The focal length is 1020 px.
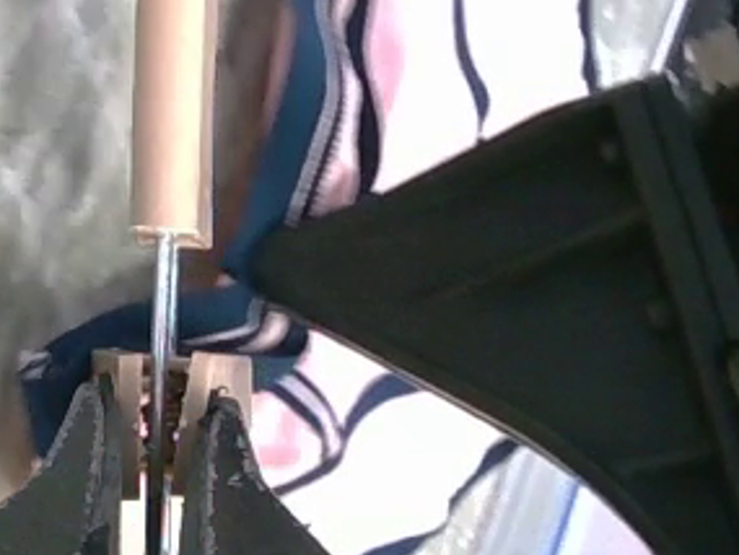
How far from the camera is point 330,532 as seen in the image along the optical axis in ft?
0.926

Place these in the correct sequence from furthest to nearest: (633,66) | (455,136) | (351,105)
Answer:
(633,66)
(455,136)
(351,105)

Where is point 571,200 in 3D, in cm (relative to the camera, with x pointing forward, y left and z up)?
(18.6, -3.5, 1.3)

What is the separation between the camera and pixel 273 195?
0.222 meters

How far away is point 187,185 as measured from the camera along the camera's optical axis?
0.139 meters

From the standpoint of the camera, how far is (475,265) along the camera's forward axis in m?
0.190

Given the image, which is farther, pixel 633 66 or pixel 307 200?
pixel 633 66

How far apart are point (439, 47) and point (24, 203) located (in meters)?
0.149

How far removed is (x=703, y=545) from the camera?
160mm

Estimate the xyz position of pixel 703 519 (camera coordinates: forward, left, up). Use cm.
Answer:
(16.1, -5.0, -3.7)

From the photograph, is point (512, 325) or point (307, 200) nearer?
point (512, 325)

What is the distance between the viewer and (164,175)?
0.138 meters

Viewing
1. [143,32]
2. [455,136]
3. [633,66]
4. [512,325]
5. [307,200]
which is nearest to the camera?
[143,32]

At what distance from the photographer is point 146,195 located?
0.138m

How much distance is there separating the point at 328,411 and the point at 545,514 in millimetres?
189

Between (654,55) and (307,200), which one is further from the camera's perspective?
(654,55)

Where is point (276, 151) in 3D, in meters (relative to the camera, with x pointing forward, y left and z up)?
(0.227, 0.021, 0.028)

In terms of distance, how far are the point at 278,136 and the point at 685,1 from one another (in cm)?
31.8

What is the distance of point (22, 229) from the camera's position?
0.598 feet

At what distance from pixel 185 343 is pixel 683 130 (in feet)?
0.331

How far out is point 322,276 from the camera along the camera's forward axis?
0.202 meters

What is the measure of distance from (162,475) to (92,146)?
105 mm
